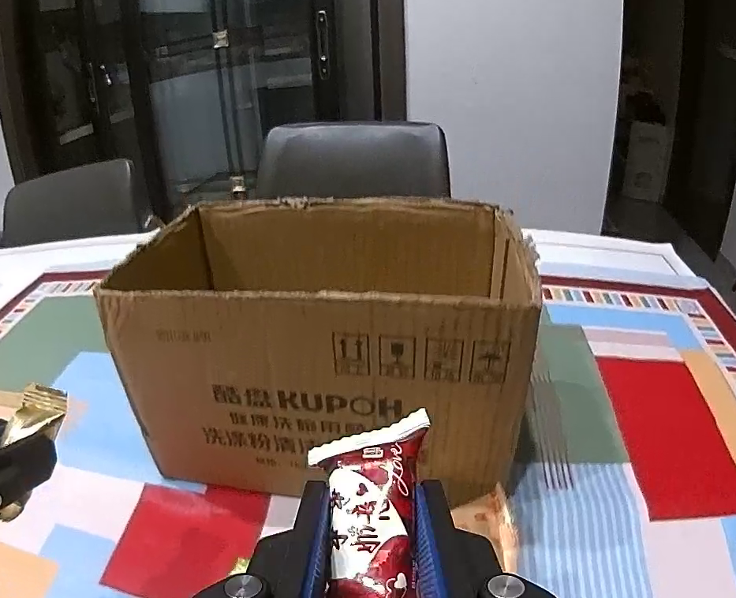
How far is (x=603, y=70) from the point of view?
1122 millimetres

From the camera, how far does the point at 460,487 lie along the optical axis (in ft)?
0.859

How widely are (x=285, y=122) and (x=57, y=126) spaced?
1.138 m

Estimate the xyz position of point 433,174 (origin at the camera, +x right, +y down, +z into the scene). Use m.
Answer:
(0.121, -0.235, 0.889)

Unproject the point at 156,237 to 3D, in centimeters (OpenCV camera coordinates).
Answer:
(-14.1, -4.4, 30.5)

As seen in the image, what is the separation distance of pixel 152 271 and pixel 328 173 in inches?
26.35

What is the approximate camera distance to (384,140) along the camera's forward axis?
903mm

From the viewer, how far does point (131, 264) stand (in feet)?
0.897

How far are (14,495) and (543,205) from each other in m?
1.429

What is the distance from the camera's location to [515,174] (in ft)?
4.351

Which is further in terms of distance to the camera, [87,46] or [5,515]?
[87,46]

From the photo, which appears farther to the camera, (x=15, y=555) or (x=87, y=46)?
(x=87, y=46)

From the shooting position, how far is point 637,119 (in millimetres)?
2911

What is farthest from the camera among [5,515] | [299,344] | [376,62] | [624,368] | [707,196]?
[707,196]

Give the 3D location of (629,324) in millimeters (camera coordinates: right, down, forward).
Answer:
(276, 20, 461)

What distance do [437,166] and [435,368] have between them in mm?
729

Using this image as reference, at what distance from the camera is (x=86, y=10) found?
1335 mm

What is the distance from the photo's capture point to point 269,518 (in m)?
0.283

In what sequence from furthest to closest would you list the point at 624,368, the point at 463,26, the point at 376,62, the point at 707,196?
the point at 707,196
the point at 376,62
the point at 463,26
the point at 624,368

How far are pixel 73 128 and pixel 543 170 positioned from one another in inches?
75.57

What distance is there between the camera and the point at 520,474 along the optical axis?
1.000 ft

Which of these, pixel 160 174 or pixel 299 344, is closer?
pixel 299 344

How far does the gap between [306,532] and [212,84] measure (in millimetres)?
1636
